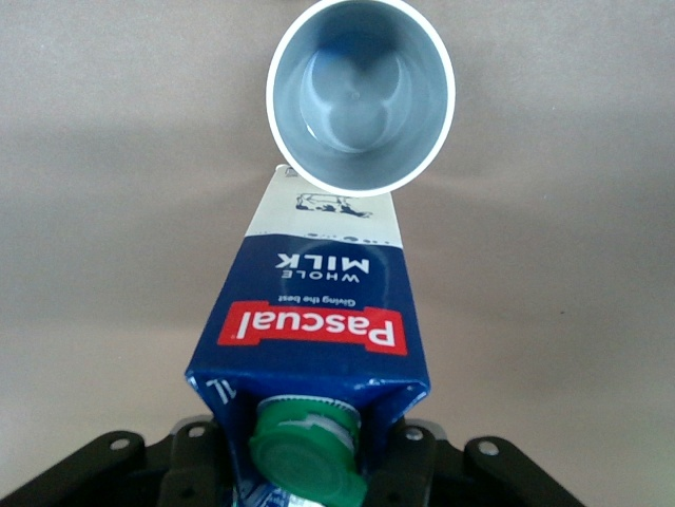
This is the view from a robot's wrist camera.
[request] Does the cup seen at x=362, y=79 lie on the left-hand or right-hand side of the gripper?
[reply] Right, as far as I can tell.
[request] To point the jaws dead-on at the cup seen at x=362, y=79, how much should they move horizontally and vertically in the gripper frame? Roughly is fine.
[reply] To line the gripper up with the cup seen at x=362, y=79 in its own frame, it should move 2 cm right and 17 cm up.
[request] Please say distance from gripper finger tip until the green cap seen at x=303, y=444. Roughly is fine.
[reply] The green cap seen at x=303, y=444 is 6 cm away.
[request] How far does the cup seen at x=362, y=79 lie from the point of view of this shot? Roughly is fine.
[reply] The camera is 26 cm from the cup seen at x=362, y=79.
